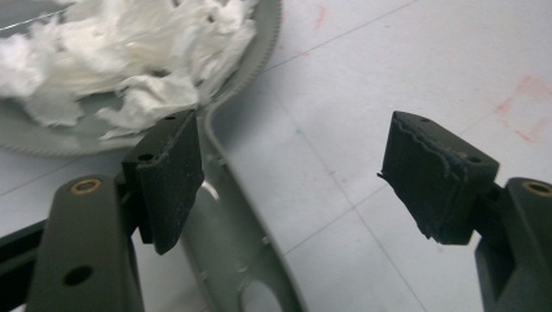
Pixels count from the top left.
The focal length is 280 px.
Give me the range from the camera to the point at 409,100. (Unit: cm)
16.7 centimetres

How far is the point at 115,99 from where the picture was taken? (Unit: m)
0.149 metres

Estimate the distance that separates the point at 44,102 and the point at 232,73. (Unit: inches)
3.8 inches

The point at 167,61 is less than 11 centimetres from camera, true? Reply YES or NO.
NO

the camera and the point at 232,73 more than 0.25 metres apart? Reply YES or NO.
NO

